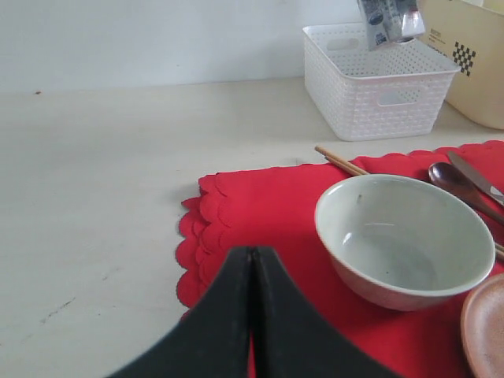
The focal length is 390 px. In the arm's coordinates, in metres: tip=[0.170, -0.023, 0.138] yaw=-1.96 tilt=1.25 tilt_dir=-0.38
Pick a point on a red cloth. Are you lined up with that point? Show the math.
Red cloth: at (260, 205)
Going straight down, the gripper lands: below the image
Error right in the image: about 0.004 m
Error up in the image: about 0.209 m
Image right, in the arm's axes = (cos(yaw), sin(yaw)) = (cos(-1.96), sin(-1.96)) = (-0.379, -0.925)
Image up, in the arm's axes = (-sin(yaw), cos(yaw)) = (0.925, -0.379)
Move = error right * image right + error up * image up = 0.004 * (-0.379, -0.925) + 0.209 * (0.925, -0.379) = (0.192, -0.083) m
New position = tip + move = (0.170, -0.023) + (0.192, -0.083) = (0.362, -0.106) m
Distance to move = sqrt(0.192^2 + (-0.083)^2) = 0.209 m
Lined up (within 0.02 m)? 0.209 >= 0.02, so no
